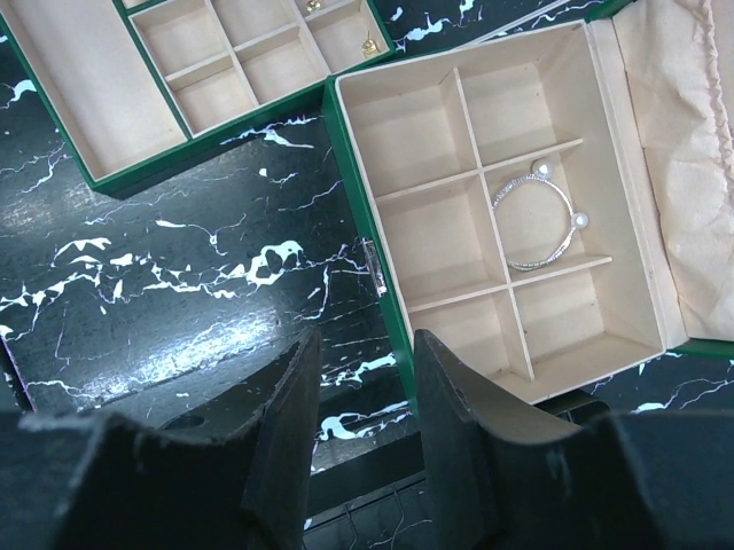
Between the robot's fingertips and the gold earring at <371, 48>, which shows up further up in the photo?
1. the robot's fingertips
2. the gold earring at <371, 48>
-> 2
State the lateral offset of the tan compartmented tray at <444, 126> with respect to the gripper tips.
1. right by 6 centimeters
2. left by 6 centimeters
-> 1
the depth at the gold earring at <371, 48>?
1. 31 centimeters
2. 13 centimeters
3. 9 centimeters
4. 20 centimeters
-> 1
